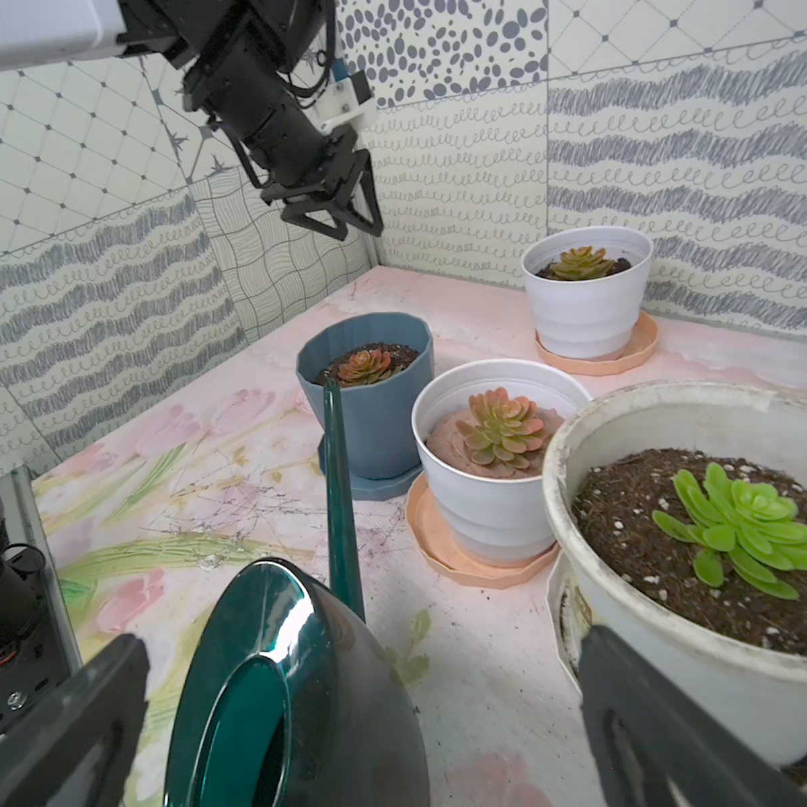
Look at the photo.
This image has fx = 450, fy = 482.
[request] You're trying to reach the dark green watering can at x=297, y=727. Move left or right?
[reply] left
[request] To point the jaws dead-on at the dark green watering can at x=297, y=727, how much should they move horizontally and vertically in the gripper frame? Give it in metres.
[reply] left: 0.03 m; down: 0.11 m
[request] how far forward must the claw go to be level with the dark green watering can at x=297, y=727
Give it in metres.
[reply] 0.05 m
